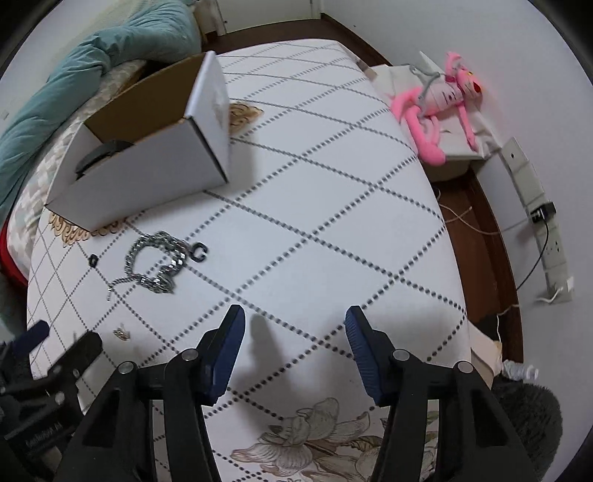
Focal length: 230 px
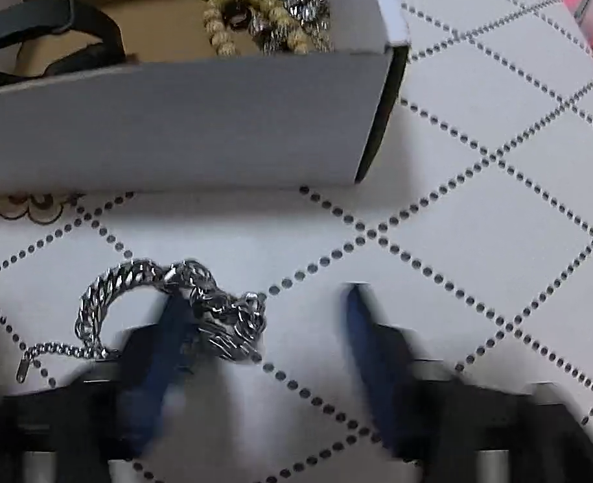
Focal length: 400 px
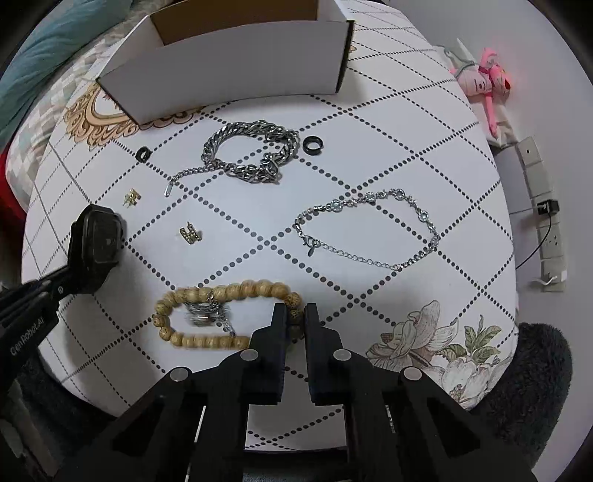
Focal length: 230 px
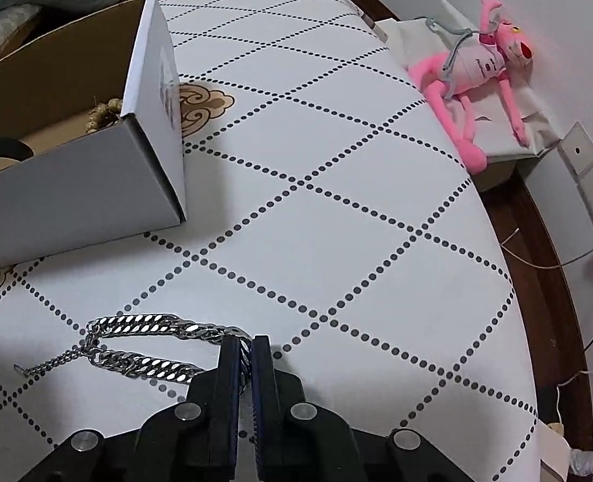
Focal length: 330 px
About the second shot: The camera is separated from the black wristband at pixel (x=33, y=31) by 108 millimeters.
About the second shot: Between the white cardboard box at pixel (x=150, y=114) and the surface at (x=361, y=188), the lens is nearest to the white cardboard box at pixel (x=150, y=114).
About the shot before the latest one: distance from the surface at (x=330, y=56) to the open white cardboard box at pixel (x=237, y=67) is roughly 62 millimeters
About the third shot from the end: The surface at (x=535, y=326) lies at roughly 130 millimeters from the camera.
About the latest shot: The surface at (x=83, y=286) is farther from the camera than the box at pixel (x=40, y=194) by 34 millimeters.
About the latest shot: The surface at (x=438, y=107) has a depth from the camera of 518 millimeters.
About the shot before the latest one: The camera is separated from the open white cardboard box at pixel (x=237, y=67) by 113 millimeters.
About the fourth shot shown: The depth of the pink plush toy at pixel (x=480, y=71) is 531 millimeters.
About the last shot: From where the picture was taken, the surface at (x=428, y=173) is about 171 millimeters away.
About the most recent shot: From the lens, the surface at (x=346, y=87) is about 201 millimeters away.
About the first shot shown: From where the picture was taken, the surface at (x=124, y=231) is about 169 millimeters away.
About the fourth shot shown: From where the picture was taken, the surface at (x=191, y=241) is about 150 millimeters away.
